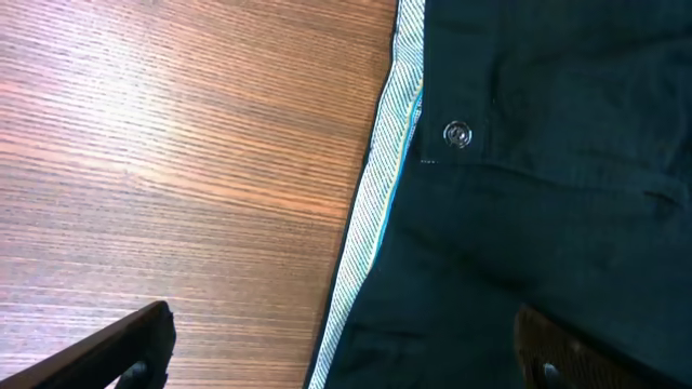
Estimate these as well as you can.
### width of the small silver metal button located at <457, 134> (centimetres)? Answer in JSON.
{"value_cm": 1.7}

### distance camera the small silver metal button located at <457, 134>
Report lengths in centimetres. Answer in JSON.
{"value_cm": 19.7}

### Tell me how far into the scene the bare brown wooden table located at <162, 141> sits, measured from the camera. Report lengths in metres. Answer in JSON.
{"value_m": 0.180}

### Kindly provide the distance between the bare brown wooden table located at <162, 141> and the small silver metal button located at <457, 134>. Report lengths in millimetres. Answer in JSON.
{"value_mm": 158}

